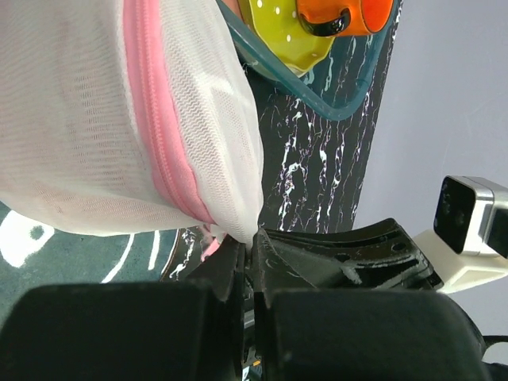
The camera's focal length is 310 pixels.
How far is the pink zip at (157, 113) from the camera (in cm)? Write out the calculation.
True size ≈ 1.3 cm
Endpoints: (136, 119), (176, 109)
Size in the image = √((176 − 136)² + (119 − 109)²) = 41 px
Depth = focal length × true size / size in the image = 310 × 1.3 / 41 = 9.8 cm
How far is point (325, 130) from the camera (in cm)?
51.4
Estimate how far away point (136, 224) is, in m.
0.15
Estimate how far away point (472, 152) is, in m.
0.57
